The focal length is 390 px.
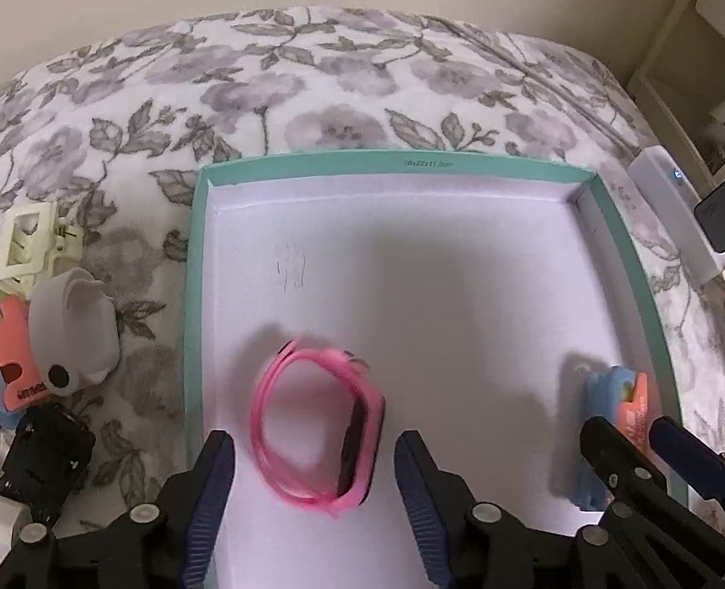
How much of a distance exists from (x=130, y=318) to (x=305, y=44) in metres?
0.254

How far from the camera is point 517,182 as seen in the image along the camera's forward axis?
20.8 centimetres

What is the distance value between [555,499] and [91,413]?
0.730 feet

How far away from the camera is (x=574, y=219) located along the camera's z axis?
218 mm

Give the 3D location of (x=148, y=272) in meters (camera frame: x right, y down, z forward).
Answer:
(-0.106, -0.014, 0.173)

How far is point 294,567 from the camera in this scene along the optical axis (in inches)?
4.90

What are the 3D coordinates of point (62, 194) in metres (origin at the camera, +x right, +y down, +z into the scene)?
(-0.189, -0.073, 0.189)

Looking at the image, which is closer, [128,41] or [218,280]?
[218,280]

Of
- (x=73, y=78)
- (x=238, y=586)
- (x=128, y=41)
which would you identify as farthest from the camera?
(x=128, y=41)

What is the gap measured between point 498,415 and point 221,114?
0.784ft

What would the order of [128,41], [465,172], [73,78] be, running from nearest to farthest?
[465,172]
[73,78]
[128,41]

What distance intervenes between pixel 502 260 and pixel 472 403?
78 millimetres

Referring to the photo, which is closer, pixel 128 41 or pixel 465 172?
pixel 465 172

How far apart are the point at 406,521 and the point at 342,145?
0.201m

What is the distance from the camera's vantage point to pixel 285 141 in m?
0.216

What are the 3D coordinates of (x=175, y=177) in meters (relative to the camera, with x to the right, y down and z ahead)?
(-0.105, -0.071, 0.199)

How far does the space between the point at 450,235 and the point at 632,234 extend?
0.155 m

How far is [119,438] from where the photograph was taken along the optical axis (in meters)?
0.138

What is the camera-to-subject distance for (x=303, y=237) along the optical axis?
0.610 feet

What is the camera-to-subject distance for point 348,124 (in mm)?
228

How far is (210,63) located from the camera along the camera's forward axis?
25.1 centimetres

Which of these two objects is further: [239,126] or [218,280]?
[239,126]

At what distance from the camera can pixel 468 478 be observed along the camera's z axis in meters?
0.148
